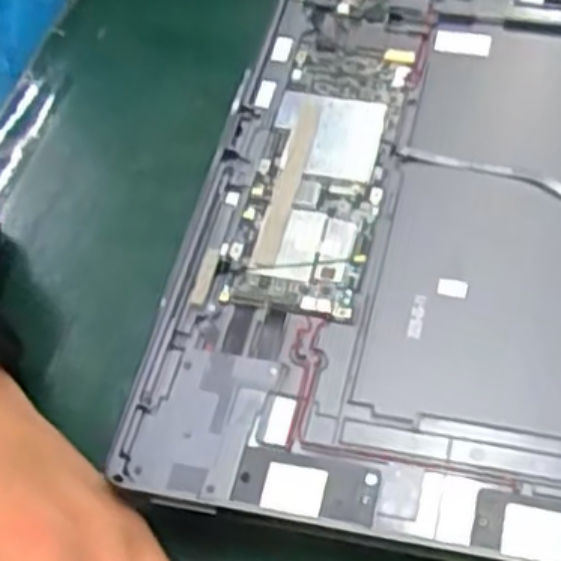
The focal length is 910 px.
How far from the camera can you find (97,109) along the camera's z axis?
1.977 feet

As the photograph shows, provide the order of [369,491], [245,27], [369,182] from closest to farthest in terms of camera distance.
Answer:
[369,491], [369,182], [245,27]

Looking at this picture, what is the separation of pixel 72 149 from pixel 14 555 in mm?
439

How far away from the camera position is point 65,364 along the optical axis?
31.7 cm

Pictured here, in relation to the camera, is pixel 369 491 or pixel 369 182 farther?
pixel 369 182

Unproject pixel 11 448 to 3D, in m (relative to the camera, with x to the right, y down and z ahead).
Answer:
(-0.074, 0.047, 0.252)

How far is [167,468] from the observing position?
0.259 meters

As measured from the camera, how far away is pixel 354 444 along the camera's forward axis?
0.860 feet

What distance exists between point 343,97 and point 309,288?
87 mm

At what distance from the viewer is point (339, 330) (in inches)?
11.25

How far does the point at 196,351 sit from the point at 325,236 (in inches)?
2.36

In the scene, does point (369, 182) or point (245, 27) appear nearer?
point (369, 182)

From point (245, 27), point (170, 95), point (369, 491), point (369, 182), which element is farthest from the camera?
point (170, 95)

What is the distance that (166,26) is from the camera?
528 millimetres

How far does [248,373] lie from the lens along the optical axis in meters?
0.277

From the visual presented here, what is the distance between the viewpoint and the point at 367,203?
314 mm

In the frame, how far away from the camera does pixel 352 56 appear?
0.357 metres

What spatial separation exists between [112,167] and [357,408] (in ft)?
1.298

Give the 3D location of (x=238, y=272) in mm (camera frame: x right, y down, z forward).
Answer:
(-13, -2, 300)

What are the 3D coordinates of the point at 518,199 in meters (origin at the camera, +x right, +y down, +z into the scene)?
(0.083, -0.028, 0.317)

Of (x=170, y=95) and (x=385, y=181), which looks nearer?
(x=385, y=181)

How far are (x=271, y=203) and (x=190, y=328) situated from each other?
57mm

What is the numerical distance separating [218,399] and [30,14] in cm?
44.3
